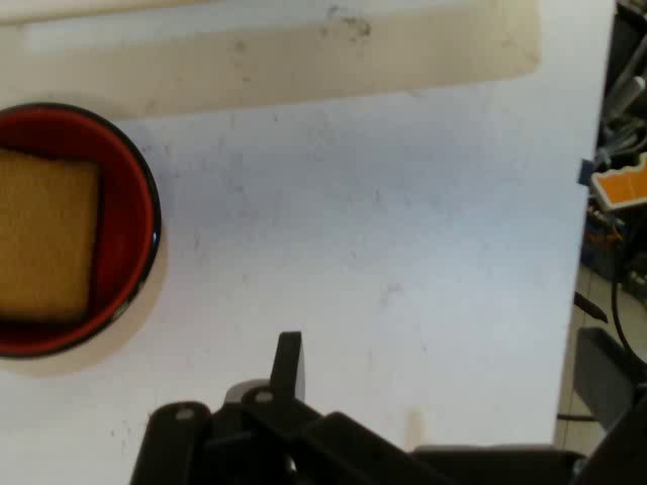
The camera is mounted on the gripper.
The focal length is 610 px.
i need the depth for the surface at (436, 321)
(in inches)

16.2 inches

I need to know if the surface at (78, 418) is closer than 9 inches to the camera.

no

What's the 3D distance the surface at (78, 424) to the surface at (583, 94)? (in inches)

16.4 inches

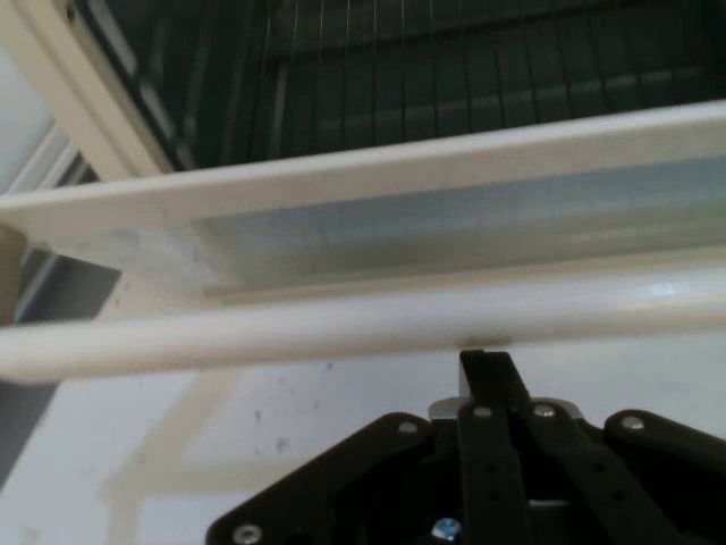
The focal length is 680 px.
i need the depth for the surface at (82, 505)
(in inches)

17.4 inches

I need to know if the surface at (55, 464) is closer than 8 inches to the camera.

no

What's the 3D distance the surface at (55, 464) to the surface at (114, 437)? (in inches)

1.7 inches

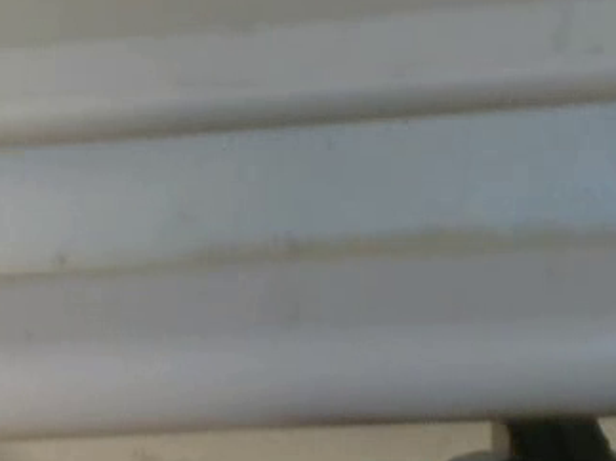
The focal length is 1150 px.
i need the depth for the surface at (239, 385)
(in inches)

5.9 inches

I need to know if the surface at (525, 200) is closer than 27 inches to the camera.

yes

What's the 3D distance the surface at (492, 393) to the surface at (239, 385)? (in inches)

1.3 inches

